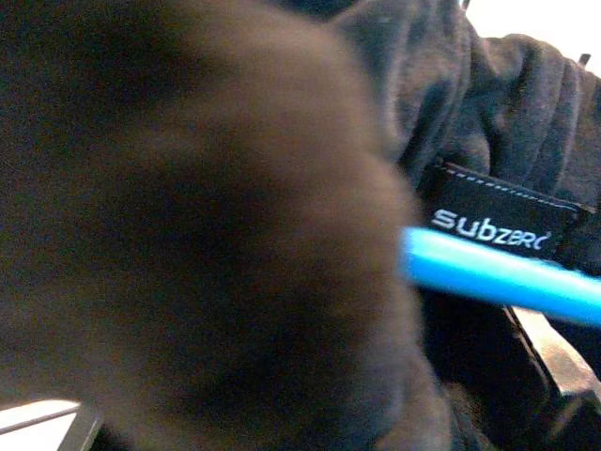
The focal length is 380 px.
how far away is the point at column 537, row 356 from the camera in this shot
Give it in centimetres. Around 6.3 cm.
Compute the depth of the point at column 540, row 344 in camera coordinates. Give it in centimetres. Around 6.3 cm.
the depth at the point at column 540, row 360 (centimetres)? Around 6.3 cm.
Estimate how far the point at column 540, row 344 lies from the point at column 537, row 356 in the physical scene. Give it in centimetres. Around 0.2 cm.
